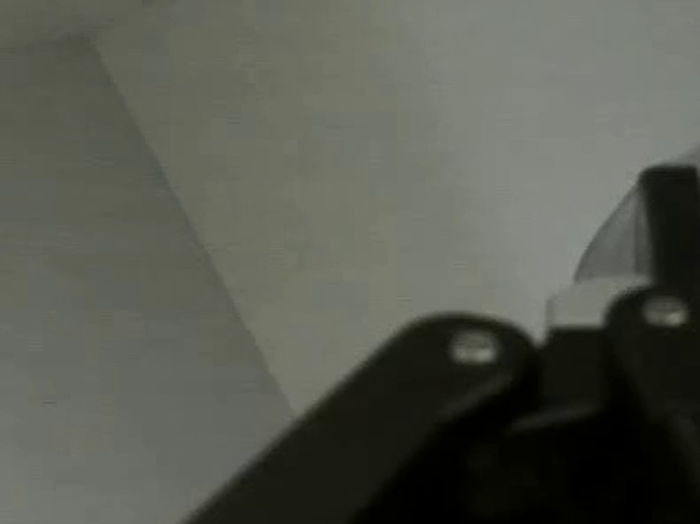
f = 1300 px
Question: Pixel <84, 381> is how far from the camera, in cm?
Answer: Approx. 43.8 centimetres

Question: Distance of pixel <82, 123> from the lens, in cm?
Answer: Approx. 49.3 centimetres

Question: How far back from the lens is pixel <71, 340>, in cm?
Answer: Approx. 44.1 centimetres

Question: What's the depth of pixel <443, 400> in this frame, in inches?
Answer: Approx. 4.4 inches

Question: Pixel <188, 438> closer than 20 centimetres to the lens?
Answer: No

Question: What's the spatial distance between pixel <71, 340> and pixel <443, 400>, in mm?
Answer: Approx. 343 millimetres

